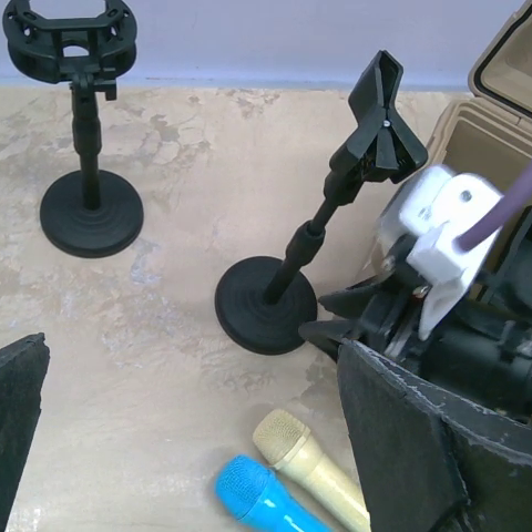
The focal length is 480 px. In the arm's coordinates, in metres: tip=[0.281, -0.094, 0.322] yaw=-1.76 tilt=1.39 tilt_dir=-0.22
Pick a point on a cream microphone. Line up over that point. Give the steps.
Cream microphone: at (285, 440)
Going straight down, the gripper lands at: (150, 480)
Gap right in the image ≈ 0.111 m
Gap up in the image ≈ 0.028 m
Image right, in the arm's axes = (cos(yaw), sin(yaw)) = (cos(-1.76), sin(-1.76)) = (-0.188, -0.982)
Image up, in the arm's axes = (-sin(yaw), cos(yaw)) = (0.982, -0.188)
Move = gap right * image right + gap up * image up = 0.111 * (-0.188, -0.982) + 0.028 * (0.982, -0.188) = (0.007, -0.114) m
New position = tip + move = (0.281, -0.094) + (0.007, -0.114) = (0.288, -0.208) m
Distance to move = sqrt(0.007^2 + (-0.114)^2) = 0.114 m
Already lined up (within 0.02 m)? 0.114 >= 0.02, so no
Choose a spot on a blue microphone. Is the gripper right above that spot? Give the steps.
Blue microphone: at (255, 498)
Going straight down, the gripper lands at: (150, 480)
Gap right in the image ≈ 0.083 m
Gap up in the image ≈ -0.017 m
Image right, in the arm's axes = (cos(yaw), sin(yaw)) = (cos(-1.76), sin(-1.76)) = (-0.188, -0.982)
Image up, in the arm's axes = (-sin(yaw), cos(yaw)) = (0.982, -0.188)
Move = gap right * image right + gap up * image up = 0.083 * (-0.188, -0.982) + (-0.017) * (0.982, -0.188) = (-0.032, -0.078) m
New position = tip + move = (0.281, -0.094) + (-0.032, -0.078) = (0.249, -0.172) m
Distance to move = sqrt((-0.032)^2 + (-0.078)^2) = 0.084 m
Lined up (within 0.02 m)? 0.084 >= 0.02, so no
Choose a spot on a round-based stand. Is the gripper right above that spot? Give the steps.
Round-based stand: at (92, 233)
Going straight down, the gripper lands at: (150, 480)
Gap right in the image ≈ -0.076 m
Gap up in the image ≈ 0.234 m
Image right, in the arm's axes = (cos(yaw), sin(yaw)) = (cos(-1.76), sin(-1.76)) = (-0.188, -0.982)
Image up, in the arm's axes = (-sin(yaw), cos(yaw)) = (0.982, -0.188)
Move = gap right * image right + gap up * image up = -0.076 * (-0.188, -0.982) + 0.234 * (0.982, -0.188) = (0.244, 0.031) m
New position = tip + move = (0.281, -0.094) + (0.244, 0.031) = (0.525, -0.063) m
Distance to move = sqrt(0.244^2 + 0.031^2) = 0.246 m
Lined up (within 0.02 m)? 0.246 >= 0.02, so no
